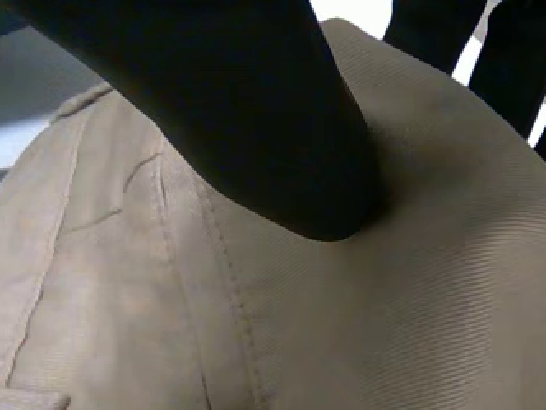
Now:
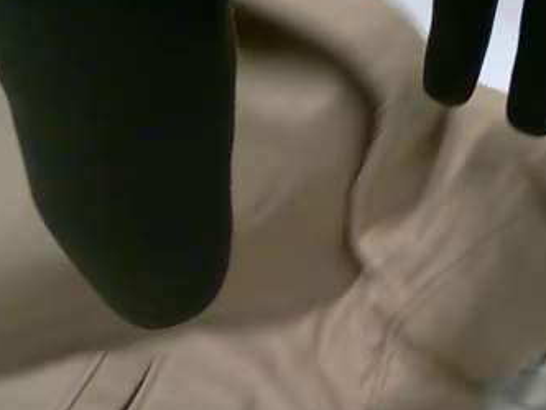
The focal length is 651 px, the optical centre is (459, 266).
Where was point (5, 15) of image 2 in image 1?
on the gripper
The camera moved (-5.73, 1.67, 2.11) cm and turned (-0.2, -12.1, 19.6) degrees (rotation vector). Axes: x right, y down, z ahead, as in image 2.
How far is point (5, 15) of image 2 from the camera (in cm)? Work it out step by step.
Match in image 1: it moves with the camera, so can't triangulate
Depth: about 5.8 cm
